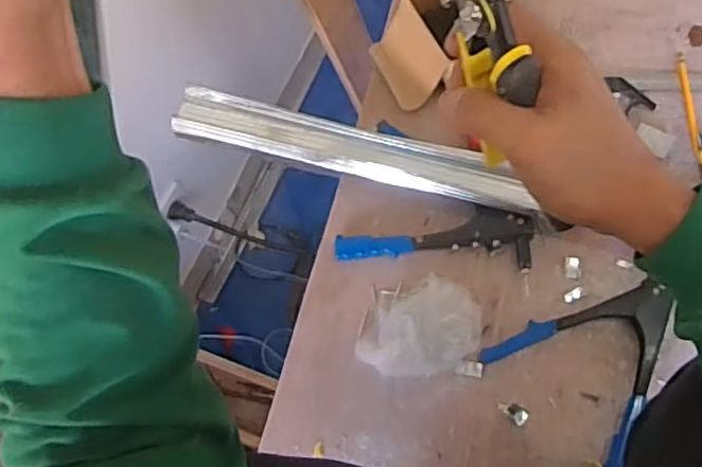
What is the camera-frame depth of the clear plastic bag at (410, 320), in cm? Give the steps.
Edge pixels: (357, 336), (481, 335)
Actual size across the view ≈ 14.8 cm
Size in pixels = √((481 - 357)² + (336 - 335)²) = 124 px
Focal length ≈ 660 px
Depth = focal length · actual size / size in pixels = 660 · 14.8 / 124 = 78.8 cm
